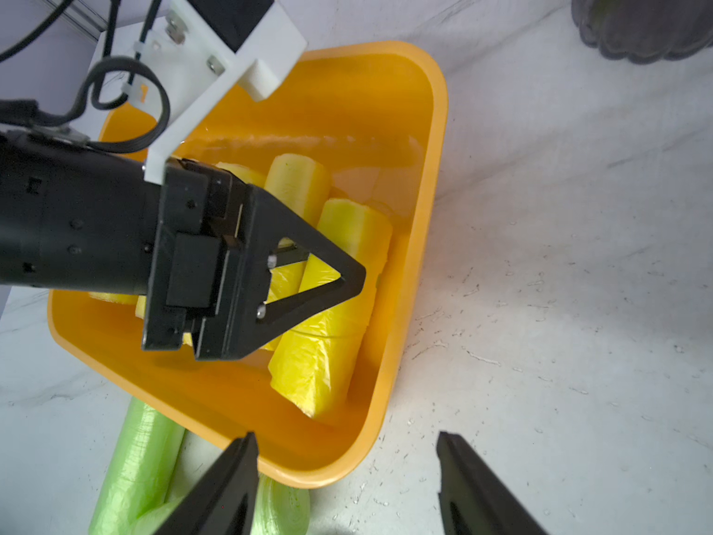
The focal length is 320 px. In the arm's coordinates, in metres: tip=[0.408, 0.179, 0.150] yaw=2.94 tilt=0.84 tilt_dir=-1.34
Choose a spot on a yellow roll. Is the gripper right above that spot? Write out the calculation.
Yellow roll: pixel (313, 360)
Where the gripper would land: (429, 408)
Error right in the picture ~ -0.060 m
Error up in the picture ~ 0.028 m
Picture right, in the arm's axes = (cos(yaw), sin(yaw)) = (cos(2.94), sin(2.94)) = (-0.980, 0.200)
Picture up, in the arm's axes = (-sin(yaw), cos(yaw)) = (-0.200, -0.980)
Move = error right * picture right + error up * picture up = -0.060 * (-0.980, 0.200) + 0.028 * (-0.200, -0.980) = (0.053, -0.039) m
New position = tip + move = (0.408, 0.179) + (0.053, -0.039) = (0.461, 0.140) m
Distance to move = sqrt(0.053**2 + (-0.039)**2) = 0.066 m
Lined up (within 0.02 m)? 0.066 >= 0.02, so no
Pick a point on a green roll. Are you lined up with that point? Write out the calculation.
Green roll: pixel (144, 456)
Where the gripper would land: (429, 408)
Error right in the picture ~ -0.225 m
Error up in the picture ~ -0.043 m
Picture right, in the arm's axes = (cos(yaw), sin(yaw)) = (cos(2.94), sin(2.94)) = (-0.980, 0.200)
Picture up, in the arm's axes = (-sin(yaw), cos(yaw)) = (-0.200, -0.980)
Move = error right * picture right + error up * picture up = -0.225 * (-0.980, 0.200) + (-0.043) * (-0.200, -0.980) = (0.229, -0.003) m
New position = tip + move = (0.408, 0.179) + (0.229, -0.003) = (0.637, 0.176) m
Distance to move = sqrt(0.229**2 + (-0.003)**2) = 0.229 m
Lined up (within 0.02 m)? 0.229 >= 0.02, so no
